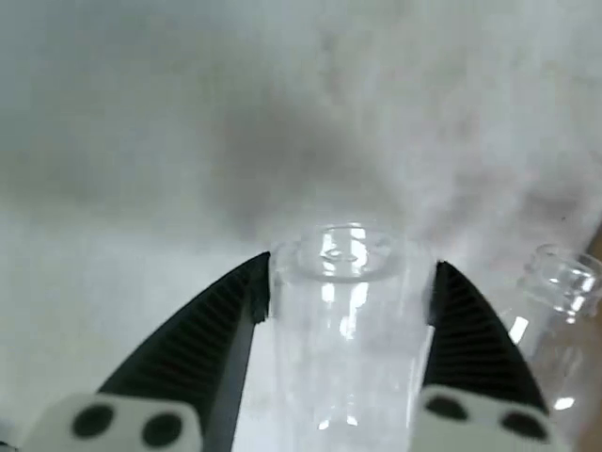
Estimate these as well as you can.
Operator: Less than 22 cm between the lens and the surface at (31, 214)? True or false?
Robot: True.
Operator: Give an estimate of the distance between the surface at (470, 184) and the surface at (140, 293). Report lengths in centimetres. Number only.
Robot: 12.1
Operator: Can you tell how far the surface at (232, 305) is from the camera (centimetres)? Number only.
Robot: 10.8
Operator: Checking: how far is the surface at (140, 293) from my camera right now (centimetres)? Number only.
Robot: 15.4
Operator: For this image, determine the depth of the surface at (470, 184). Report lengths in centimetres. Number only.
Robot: 14.1
